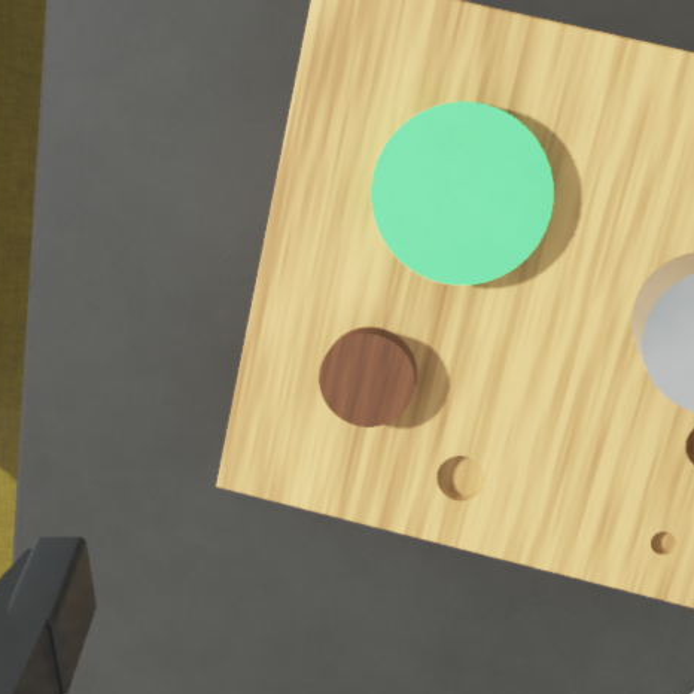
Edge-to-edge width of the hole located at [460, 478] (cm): 1.4
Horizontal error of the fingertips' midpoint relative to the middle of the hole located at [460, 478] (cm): 5.1
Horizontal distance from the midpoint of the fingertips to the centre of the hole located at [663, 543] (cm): 8.5
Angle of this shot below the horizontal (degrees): 74
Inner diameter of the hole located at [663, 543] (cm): 0.7
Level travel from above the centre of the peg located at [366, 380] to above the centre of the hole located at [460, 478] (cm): 4.1
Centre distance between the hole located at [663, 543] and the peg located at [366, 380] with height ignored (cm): 9.8
